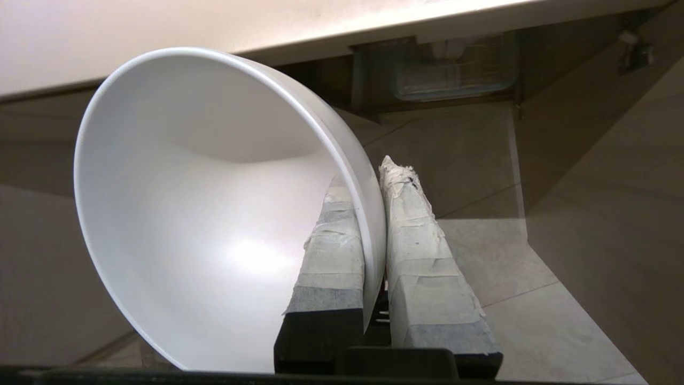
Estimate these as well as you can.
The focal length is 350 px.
1. which one is more distant the point at [374, 105] or the counter at [161, 27]
the point at [374, 105]
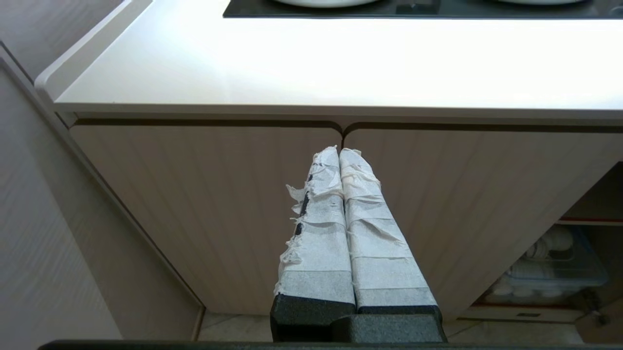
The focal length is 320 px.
2. which one is more distant the point at [506, 62] or the closed doors at [219, 204]
the closed doors at [219, 204]
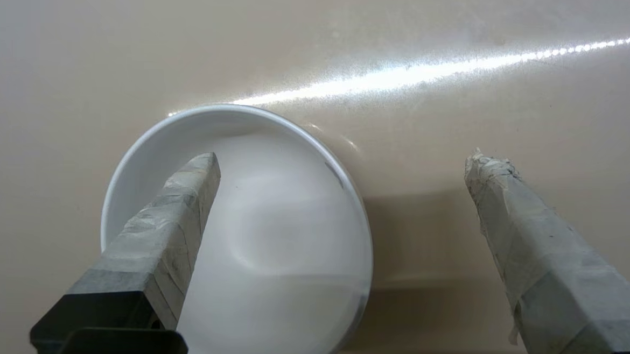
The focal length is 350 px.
3. which one is more distant the dish at [272, 246] or the point at [22, 123]
the point at [22, 123]
